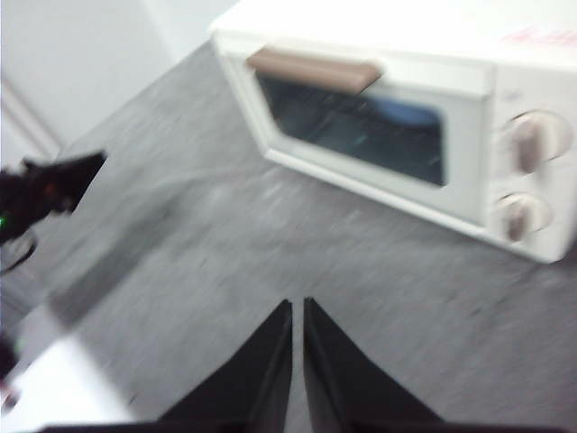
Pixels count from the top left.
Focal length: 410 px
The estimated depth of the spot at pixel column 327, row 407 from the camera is 83 mm.
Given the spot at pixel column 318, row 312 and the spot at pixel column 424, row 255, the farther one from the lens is the spot at pixel column 424, row 255.
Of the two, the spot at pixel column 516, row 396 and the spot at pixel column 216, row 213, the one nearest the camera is the spot at pixel column 516, row 396.
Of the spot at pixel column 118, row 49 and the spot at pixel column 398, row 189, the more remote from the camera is the spot at pixel column 118, row 49.
